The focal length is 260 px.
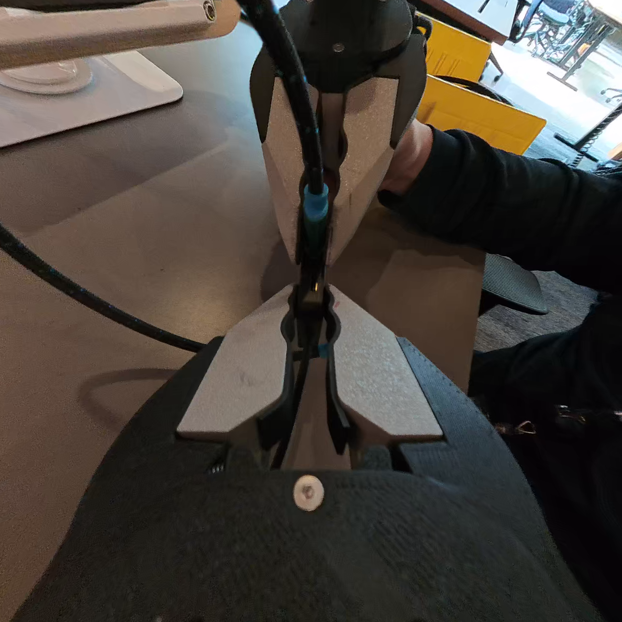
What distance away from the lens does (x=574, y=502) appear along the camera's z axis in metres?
0.224

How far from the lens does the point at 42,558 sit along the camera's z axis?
12.5cm

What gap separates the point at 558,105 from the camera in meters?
3.437

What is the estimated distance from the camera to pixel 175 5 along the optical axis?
207 mm

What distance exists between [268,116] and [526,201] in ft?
1.013

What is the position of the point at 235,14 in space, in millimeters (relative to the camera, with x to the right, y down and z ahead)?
(-76, -300, 264)

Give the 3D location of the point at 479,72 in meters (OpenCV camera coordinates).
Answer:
(0.269, -0.381, 0.417)

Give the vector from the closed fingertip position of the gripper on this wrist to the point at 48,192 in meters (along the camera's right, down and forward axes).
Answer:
(-0.212, -0.081, 0.058)

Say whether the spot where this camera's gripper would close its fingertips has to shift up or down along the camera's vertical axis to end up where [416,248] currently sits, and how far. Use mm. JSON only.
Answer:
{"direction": "up", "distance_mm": 57}

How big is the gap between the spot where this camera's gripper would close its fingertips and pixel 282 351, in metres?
0.071

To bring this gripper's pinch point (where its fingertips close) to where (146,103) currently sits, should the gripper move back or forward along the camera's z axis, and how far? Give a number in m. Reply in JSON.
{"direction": "forward", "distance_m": 0.130}

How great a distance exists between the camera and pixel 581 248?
313 millimetres

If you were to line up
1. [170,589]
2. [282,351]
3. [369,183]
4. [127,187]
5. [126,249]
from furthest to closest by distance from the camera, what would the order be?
[127,187], [126,249], [369,183], [282,351], [170,589]

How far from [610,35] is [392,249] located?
650.5 cm

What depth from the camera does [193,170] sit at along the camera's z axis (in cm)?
26.4

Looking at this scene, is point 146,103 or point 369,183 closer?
point 369,183

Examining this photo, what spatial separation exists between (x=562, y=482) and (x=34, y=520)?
1.241 feet

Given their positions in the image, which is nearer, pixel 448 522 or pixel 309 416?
pixel 448 522

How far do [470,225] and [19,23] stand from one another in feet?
1.284

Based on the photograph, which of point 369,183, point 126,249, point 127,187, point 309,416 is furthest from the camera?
point 127,187

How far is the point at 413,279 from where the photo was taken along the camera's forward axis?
27.6cm

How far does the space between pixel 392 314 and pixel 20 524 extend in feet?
0.885

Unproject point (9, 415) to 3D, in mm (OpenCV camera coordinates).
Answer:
(-167, 58, 144)

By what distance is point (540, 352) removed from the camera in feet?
1.041

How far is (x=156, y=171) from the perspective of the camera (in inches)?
9.86

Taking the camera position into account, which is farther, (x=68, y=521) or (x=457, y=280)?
(x=457, y=280)

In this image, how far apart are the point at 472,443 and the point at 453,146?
0.288 metres
